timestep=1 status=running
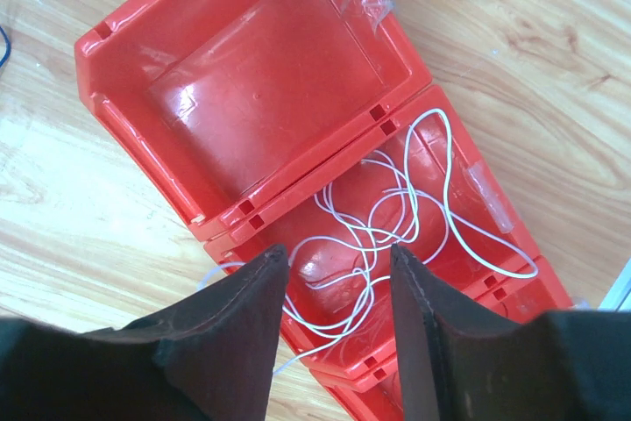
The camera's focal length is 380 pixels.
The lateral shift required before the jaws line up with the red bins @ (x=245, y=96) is 6.9 cm to the left.
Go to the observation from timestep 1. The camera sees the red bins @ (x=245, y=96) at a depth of 26.9 cm.
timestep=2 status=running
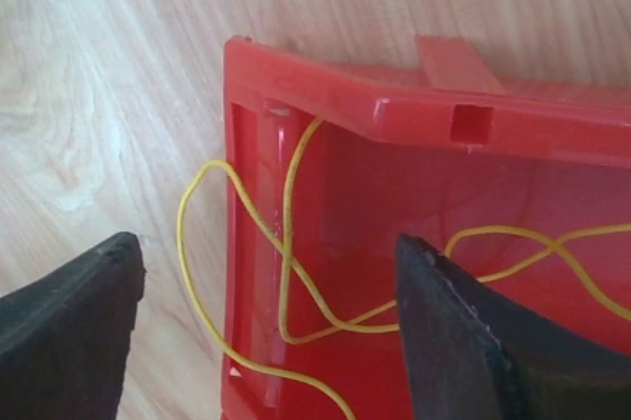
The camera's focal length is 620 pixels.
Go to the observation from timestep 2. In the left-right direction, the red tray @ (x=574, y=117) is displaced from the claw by 5.4 cm to the right.
